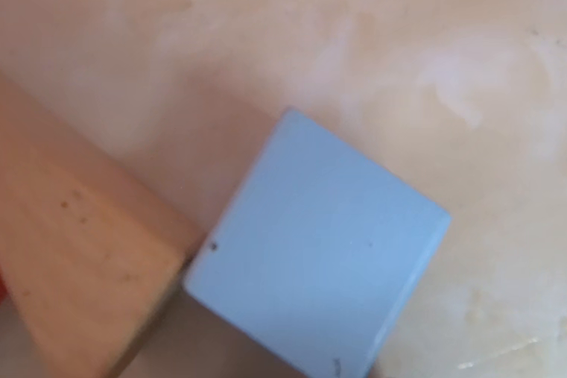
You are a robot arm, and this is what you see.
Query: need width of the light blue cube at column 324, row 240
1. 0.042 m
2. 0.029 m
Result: 2
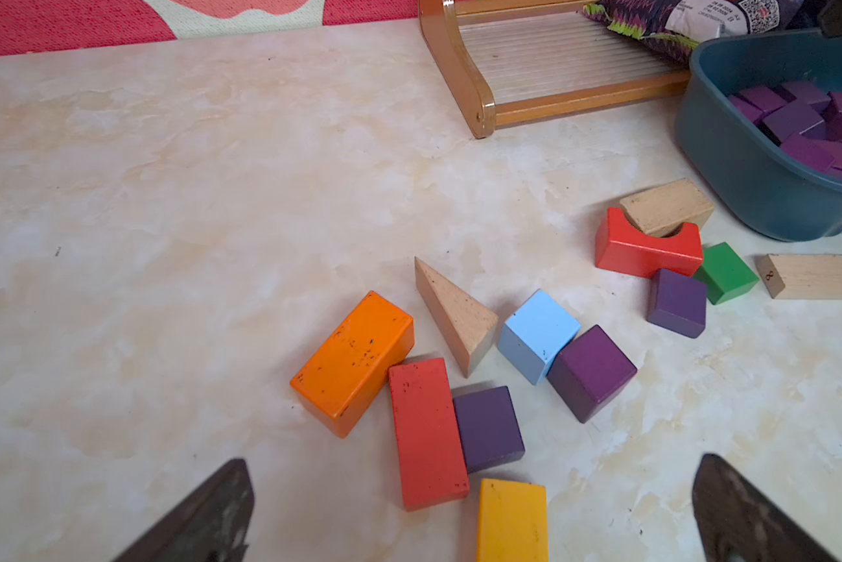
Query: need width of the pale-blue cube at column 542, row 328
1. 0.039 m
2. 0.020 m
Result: 1
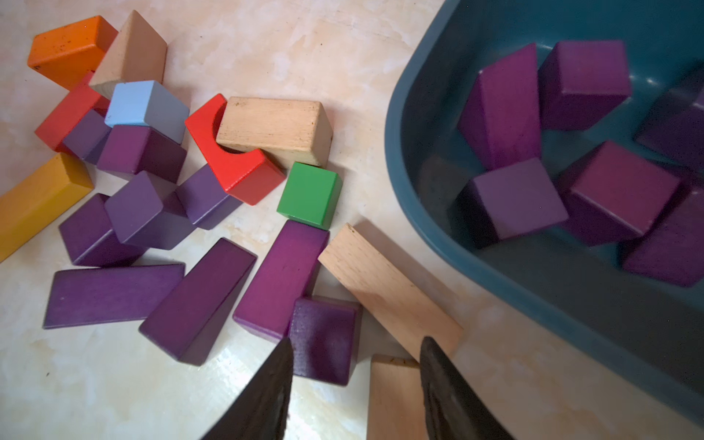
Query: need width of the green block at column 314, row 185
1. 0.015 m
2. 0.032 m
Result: 2
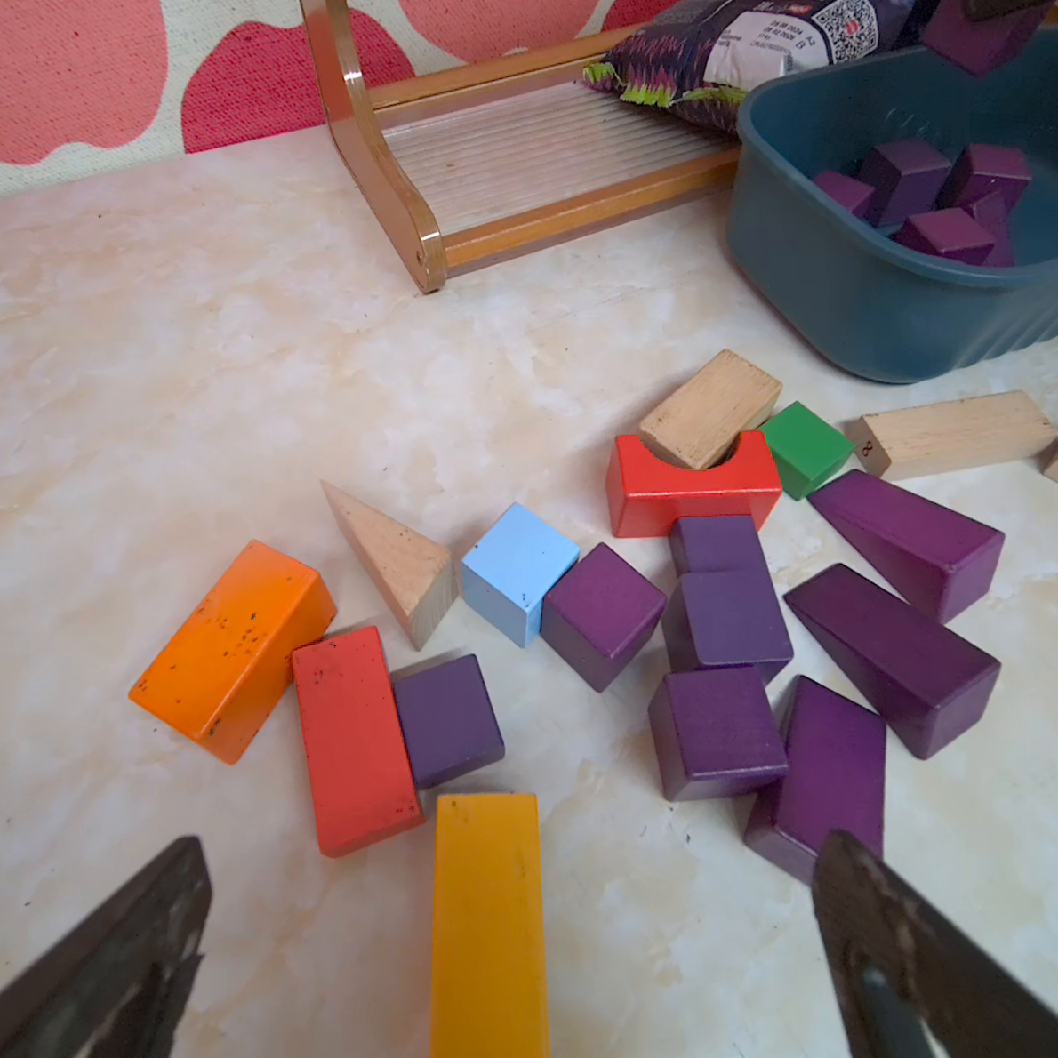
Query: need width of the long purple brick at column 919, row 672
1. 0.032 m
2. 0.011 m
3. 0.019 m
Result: 1
